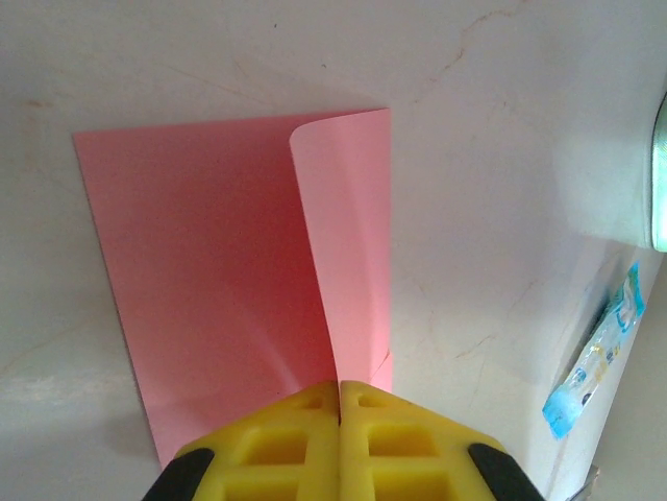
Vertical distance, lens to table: 102 millimeters.
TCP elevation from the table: 44 millimeters.
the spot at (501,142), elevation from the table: 0 millimeters.
